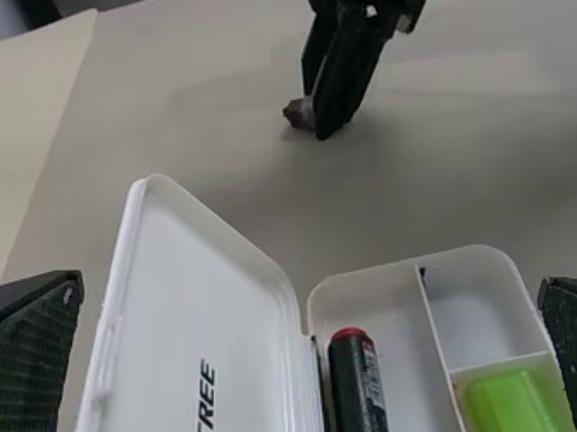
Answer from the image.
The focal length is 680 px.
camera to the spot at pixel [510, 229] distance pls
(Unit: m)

0.303 m

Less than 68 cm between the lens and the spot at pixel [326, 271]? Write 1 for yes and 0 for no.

1

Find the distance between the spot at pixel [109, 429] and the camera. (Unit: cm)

16.2 cm

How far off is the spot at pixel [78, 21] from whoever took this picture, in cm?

65.6 cm

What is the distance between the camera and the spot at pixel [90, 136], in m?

0.471 m

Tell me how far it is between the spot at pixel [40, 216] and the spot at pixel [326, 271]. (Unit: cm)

19.5 cm

